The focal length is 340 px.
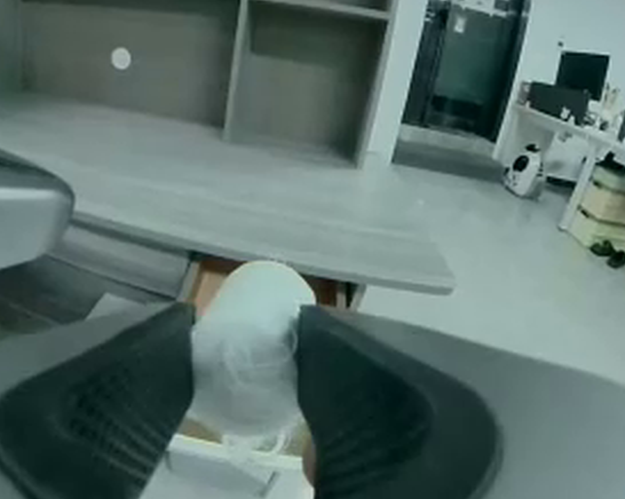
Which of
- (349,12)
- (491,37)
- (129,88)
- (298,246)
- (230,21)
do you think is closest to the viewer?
(298,246)

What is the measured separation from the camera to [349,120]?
69.8cm

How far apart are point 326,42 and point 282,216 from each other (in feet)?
1.373

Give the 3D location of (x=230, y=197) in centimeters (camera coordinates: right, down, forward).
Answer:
(-10.7, -6.5, 43.7)

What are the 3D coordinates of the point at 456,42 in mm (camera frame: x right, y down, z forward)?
(1495, -1908, 2884)

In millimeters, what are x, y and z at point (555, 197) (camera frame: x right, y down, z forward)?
(2403, -372, 3148)

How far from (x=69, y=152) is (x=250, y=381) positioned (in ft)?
1.643

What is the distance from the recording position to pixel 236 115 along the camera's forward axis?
622mm

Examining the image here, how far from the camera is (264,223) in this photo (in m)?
0.404

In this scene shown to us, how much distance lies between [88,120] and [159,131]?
0.155 metres

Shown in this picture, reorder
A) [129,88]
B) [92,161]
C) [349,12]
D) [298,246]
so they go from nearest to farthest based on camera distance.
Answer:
[298,246] → [92,161] → [349,12] → [129,88]

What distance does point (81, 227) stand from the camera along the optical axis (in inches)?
15.17

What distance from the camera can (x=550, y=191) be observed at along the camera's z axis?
3.302 m

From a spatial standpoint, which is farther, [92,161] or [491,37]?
[491,37]

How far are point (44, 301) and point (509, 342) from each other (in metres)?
1.643

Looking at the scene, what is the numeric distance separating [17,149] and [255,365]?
53.0 cm

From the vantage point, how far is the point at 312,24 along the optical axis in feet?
1.925

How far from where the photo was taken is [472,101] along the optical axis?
3.208m

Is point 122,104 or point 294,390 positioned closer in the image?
point 294,390

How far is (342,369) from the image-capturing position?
0.100 m

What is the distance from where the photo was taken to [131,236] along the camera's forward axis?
39.1cm

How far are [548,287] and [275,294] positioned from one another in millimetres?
2150

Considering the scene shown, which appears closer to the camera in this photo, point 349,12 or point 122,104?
point 349,12
